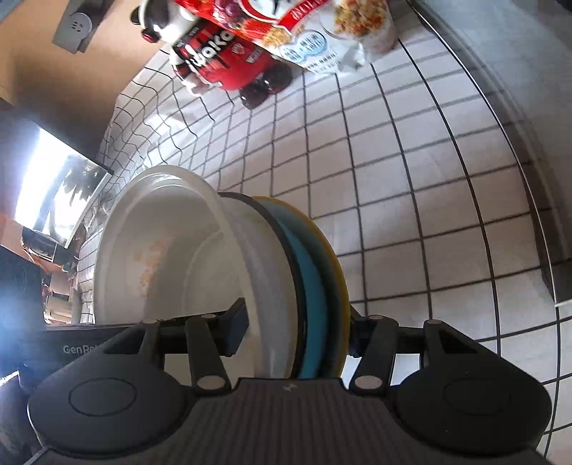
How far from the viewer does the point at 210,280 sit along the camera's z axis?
15.4cm

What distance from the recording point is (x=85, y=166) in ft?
1.506

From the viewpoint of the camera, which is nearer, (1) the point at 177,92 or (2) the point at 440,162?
(2) the point at 440,162

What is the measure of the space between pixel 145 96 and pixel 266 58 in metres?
0.304

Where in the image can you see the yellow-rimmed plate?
(338, 268)

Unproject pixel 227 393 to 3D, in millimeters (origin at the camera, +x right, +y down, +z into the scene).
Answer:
(-14, 35, 54)

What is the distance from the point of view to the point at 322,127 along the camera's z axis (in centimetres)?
26.9

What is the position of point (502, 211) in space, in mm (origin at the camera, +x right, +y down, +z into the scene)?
(149, -21, 143)

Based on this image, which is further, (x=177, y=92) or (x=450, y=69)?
(x=177, y=92)

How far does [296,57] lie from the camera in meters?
0.258

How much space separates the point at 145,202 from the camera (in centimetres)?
12.9

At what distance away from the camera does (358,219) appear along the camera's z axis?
0.703 ft

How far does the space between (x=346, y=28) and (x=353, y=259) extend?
24.2cm

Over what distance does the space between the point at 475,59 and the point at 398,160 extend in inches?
6.06

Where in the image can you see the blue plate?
[313,286]

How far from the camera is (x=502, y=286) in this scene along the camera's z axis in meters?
0.132

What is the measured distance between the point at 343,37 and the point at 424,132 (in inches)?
5.55

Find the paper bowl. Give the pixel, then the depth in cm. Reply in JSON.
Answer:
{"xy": [172, 250], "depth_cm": 15.1}

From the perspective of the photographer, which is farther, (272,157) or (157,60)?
(157,60)

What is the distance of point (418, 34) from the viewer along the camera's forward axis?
0.738 ft

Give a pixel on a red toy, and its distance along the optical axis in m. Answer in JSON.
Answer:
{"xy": [222, 68], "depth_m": 0.279}
